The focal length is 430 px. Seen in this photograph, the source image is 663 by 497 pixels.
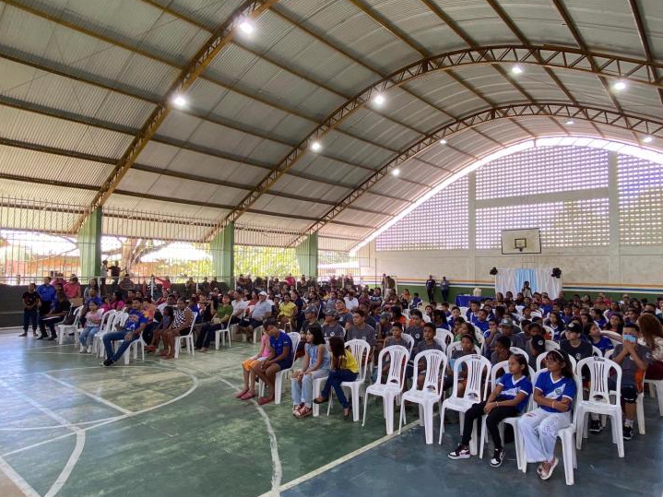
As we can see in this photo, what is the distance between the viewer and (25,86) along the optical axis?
11486 millimetres

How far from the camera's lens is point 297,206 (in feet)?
69.8

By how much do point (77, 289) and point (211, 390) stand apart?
299 inches

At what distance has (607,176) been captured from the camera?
61.7ft

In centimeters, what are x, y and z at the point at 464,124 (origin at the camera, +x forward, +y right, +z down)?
(1905, 593, -556)

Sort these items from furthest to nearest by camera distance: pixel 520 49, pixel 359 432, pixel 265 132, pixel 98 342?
1. pixel 265 132
2. pixel 520 49
3. pixel 98 342
4. pixel 359 432

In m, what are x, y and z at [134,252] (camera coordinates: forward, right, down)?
(18.68, -8.59, 0.16)

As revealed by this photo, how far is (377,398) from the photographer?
6.29 m

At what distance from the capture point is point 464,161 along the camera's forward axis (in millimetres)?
23143

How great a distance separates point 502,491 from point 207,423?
3.34 meters

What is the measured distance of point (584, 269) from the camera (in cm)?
1938

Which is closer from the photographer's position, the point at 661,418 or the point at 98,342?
the point at 661,418

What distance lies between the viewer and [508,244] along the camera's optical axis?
21417 millimetres

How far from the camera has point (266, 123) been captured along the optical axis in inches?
625

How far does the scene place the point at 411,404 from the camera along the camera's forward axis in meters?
5.96

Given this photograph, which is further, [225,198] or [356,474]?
[225,198]

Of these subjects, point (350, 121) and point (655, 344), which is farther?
point (350, 121)

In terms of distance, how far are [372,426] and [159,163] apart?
1340cm

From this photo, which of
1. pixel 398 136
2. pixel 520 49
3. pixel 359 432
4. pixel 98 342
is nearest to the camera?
pixel 359 432

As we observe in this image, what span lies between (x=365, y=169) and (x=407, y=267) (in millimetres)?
7190

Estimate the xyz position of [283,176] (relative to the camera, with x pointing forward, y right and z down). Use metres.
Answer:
(18.78, -2.10, -3.16)

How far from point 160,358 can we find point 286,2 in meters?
9.11

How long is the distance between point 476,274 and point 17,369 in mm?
19966
